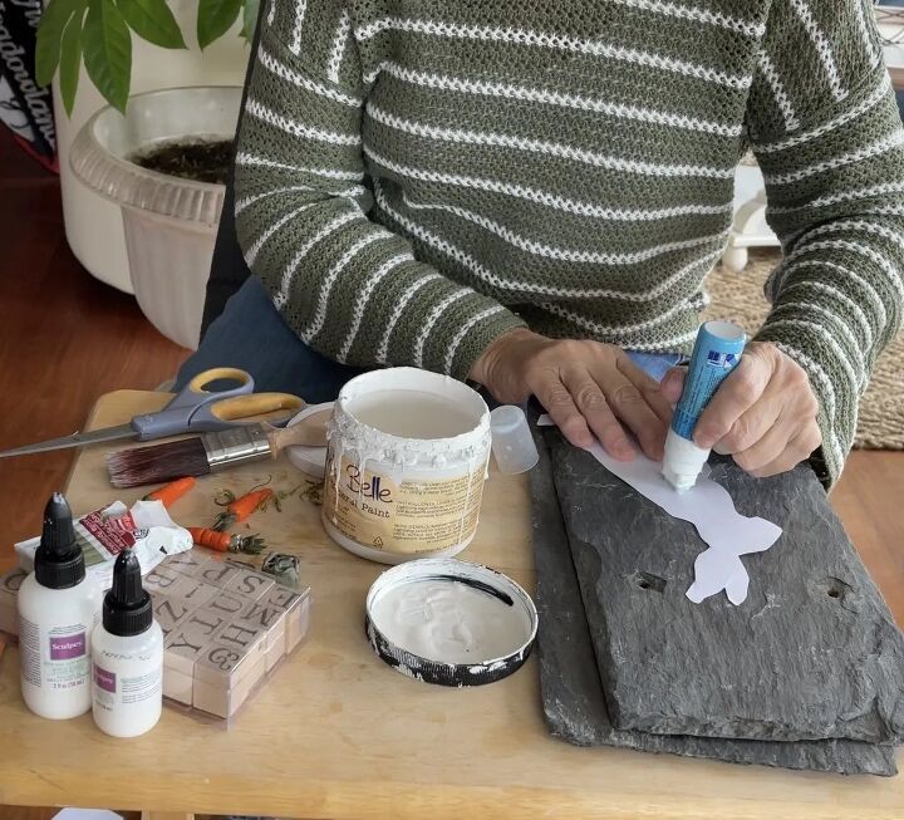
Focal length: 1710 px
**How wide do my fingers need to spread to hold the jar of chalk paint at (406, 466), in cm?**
9.5 cm or so.

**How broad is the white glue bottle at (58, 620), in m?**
About 0.039 m.

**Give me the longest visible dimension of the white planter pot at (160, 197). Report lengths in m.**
0.306 m, roughly.

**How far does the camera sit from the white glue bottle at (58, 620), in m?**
Looks like 0.889 m.

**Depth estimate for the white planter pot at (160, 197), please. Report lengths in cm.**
It's roughly 196.5 cm from the lens.

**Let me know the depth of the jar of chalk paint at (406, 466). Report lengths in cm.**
100.1 cm or so.

